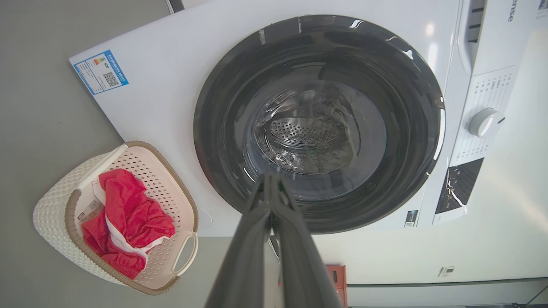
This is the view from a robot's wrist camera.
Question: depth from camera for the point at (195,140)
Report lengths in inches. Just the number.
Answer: 19.2

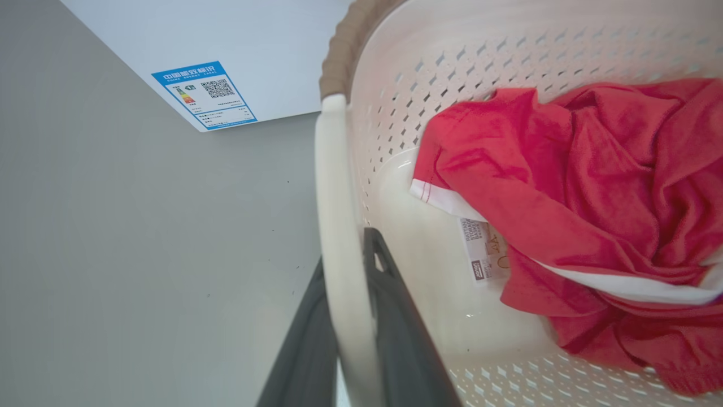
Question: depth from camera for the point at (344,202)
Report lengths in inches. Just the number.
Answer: 3.0

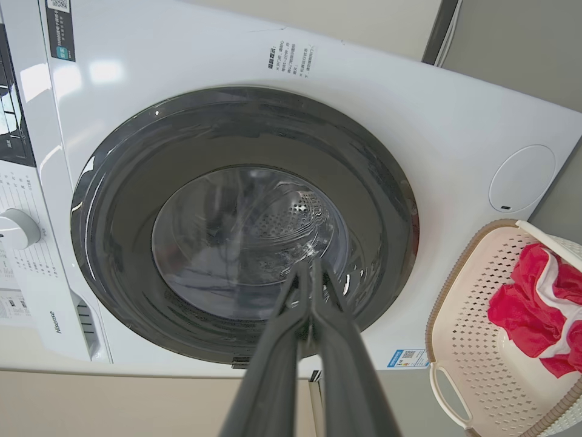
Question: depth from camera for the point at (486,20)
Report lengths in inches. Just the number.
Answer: 26.4

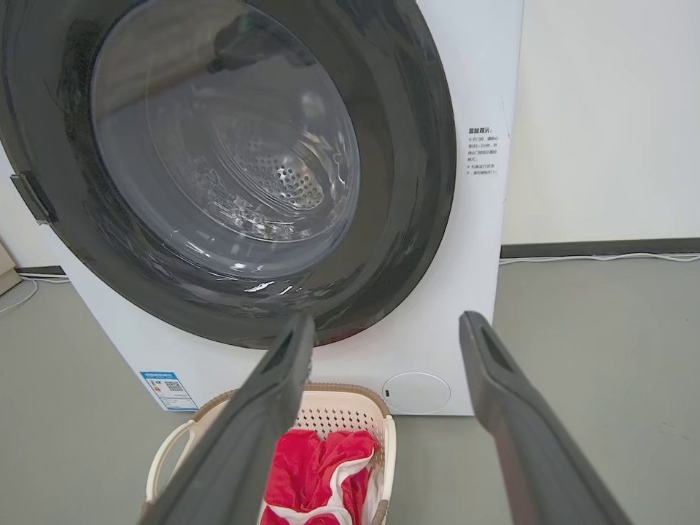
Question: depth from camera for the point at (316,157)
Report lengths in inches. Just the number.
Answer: 17.8

